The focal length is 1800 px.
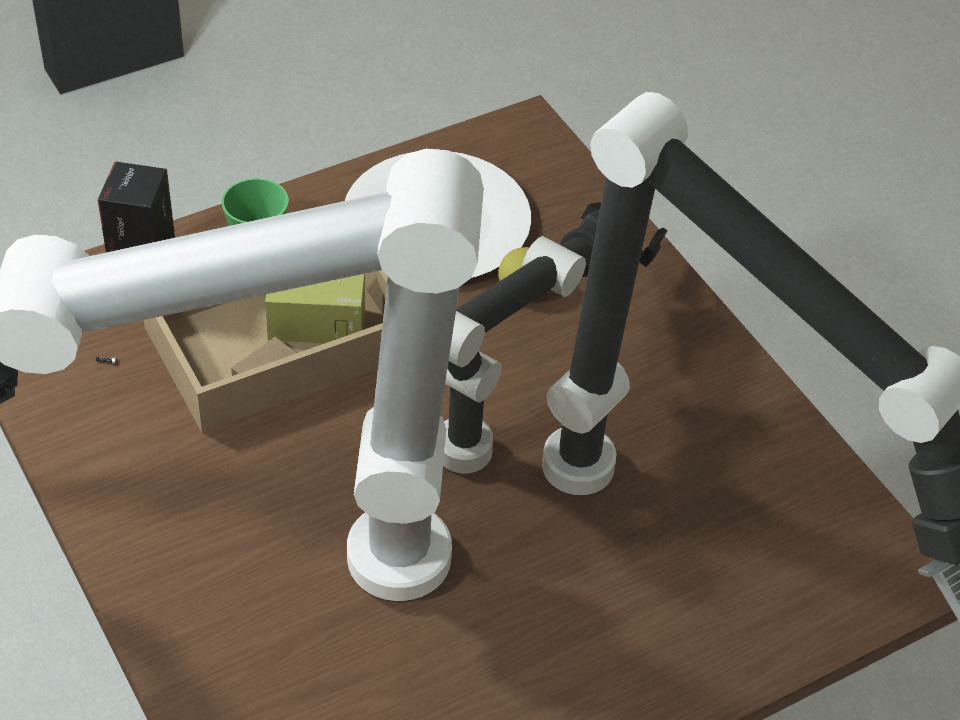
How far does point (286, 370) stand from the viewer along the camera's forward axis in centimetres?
224.7

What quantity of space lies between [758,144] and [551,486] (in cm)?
200.3

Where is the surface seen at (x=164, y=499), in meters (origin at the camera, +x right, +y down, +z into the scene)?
(-0.383, 0.169, 2.182)

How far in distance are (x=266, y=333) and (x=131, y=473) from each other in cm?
27.7

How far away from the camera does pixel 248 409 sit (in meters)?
2.265

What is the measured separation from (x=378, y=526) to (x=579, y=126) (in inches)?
85.16

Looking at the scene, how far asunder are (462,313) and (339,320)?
33.0 cm

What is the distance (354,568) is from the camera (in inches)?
82.42

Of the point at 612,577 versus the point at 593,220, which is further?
the point at 593,220

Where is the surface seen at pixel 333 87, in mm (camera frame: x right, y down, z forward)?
(-335, -622, 4109)

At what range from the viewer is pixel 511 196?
100.07 inches

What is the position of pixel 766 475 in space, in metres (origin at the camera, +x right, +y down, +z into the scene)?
(0.358, 0.144, 2.246)

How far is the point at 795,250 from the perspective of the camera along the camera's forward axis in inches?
71.08

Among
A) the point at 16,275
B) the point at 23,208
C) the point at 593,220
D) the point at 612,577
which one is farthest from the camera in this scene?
the point at 23,208

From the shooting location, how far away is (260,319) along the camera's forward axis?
238.1 centimetres

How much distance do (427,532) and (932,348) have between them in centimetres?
61.0

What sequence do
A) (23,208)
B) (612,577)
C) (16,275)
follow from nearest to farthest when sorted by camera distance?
(16,275), (612,577), (23,208)

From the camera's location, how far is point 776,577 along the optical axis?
2144 mm

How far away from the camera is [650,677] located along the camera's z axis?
2045mm

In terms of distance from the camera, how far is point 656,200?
3905 mm

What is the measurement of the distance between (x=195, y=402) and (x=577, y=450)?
0.476 metres

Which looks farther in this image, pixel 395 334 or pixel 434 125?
pixel 434 125
